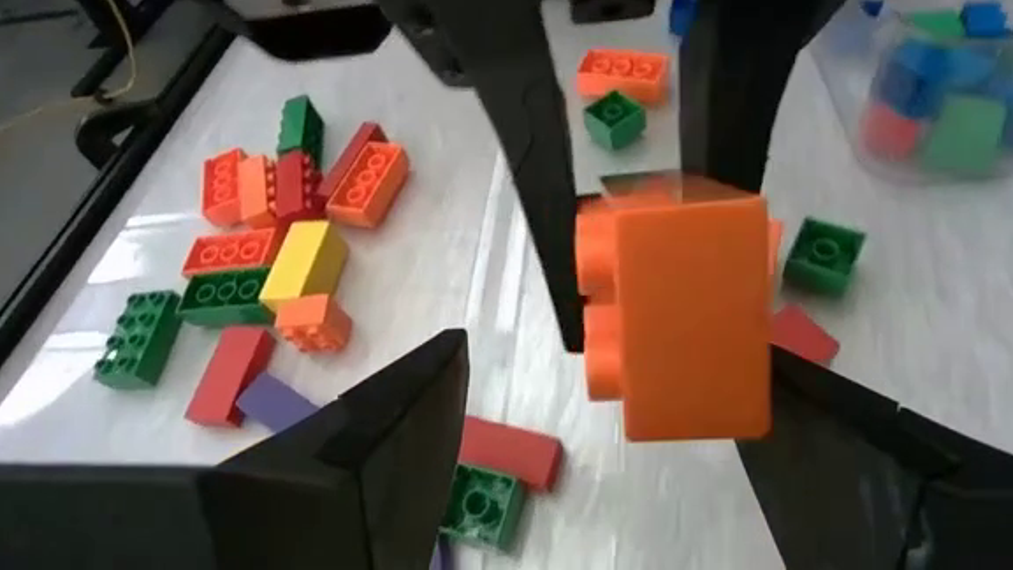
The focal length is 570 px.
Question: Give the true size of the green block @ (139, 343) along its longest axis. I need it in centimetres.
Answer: about 6.6 centimetres

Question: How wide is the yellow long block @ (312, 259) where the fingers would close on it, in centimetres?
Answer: about 3.9 centimetres

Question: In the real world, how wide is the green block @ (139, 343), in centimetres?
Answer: about 3.7 centimetres

